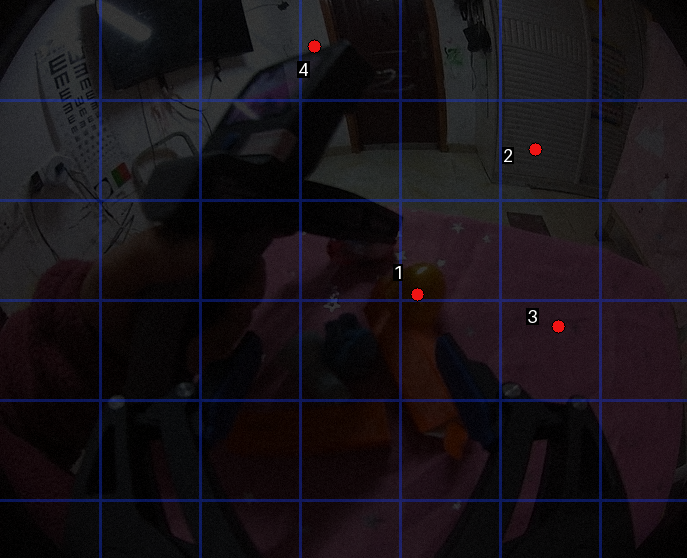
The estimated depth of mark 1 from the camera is 16.0 centimetres.
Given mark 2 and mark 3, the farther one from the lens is mark 2.
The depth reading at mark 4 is 163.6 centimetres.
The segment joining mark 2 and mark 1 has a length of 193.7 centimetres.
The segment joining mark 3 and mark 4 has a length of 249.7 centimetres.
